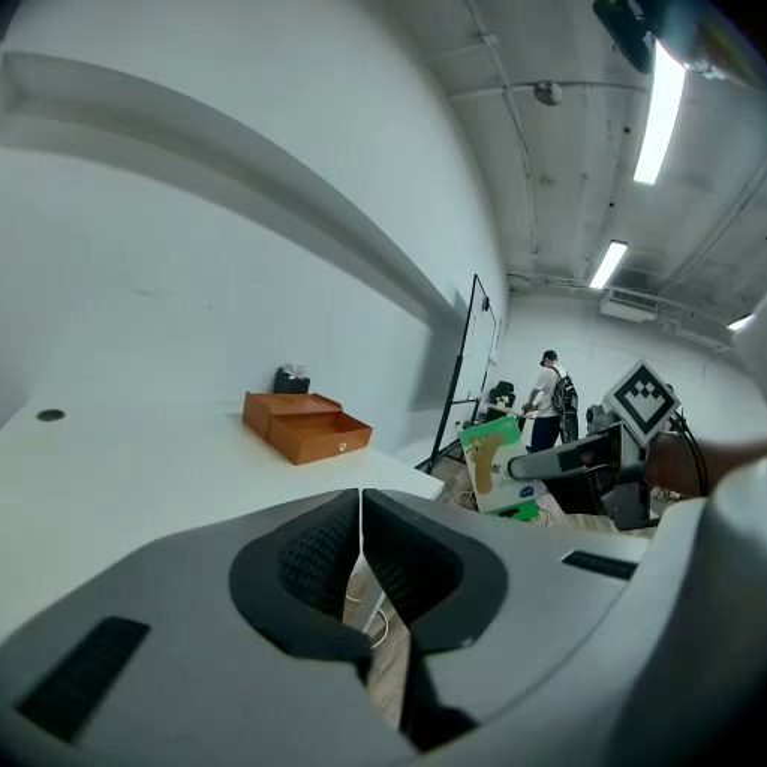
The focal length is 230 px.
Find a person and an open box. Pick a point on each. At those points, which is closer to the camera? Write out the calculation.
Person: at (555, 400), depth ≈ 245.0 cm
Open box: at (304, 426), depth ≈ 74.4 cm
Compare the depths: 74.4 < 245.0
Closer to the camera: open box
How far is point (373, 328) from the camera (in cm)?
140.4
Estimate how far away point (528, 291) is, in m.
4.58
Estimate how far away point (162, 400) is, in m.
0.62
